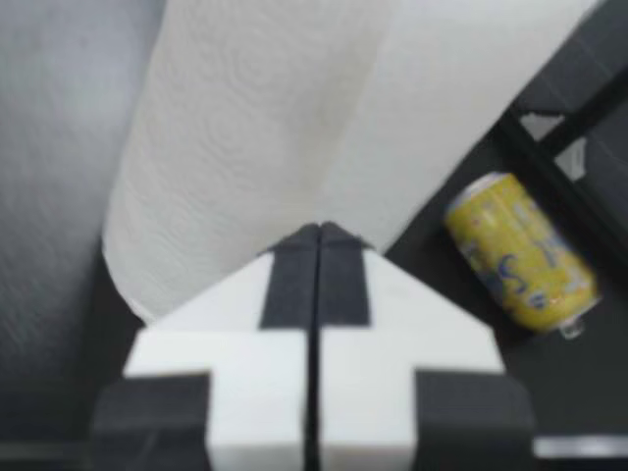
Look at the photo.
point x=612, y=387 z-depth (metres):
0.49
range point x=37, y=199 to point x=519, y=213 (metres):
0.33
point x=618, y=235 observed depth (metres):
0.58
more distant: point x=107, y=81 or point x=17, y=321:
point x=107, y=81
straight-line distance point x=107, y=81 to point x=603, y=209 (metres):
0.45
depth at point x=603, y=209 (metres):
0.59
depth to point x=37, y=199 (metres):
0.38
